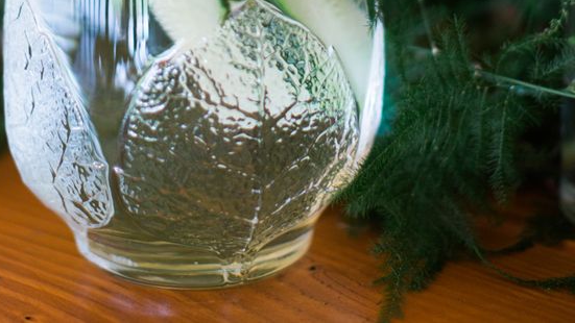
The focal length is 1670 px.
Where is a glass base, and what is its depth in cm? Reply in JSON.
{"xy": [189, 262], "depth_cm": 55.3}
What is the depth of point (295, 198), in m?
0.541
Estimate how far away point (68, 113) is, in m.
0.539
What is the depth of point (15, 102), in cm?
56.4
